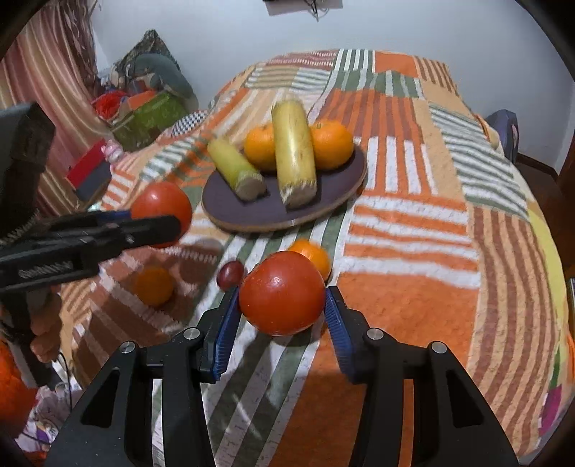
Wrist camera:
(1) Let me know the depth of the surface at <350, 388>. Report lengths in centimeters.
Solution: 10.1
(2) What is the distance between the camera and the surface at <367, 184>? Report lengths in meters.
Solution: 0.207
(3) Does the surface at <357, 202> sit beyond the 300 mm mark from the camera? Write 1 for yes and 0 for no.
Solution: 0
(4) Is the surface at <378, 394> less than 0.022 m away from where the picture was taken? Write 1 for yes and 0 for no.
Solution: 0
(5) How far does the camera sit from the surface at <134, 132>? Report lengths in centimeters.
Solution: 116.0
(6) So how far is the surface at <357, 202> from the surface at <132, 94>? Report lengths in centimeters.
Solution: 166.7
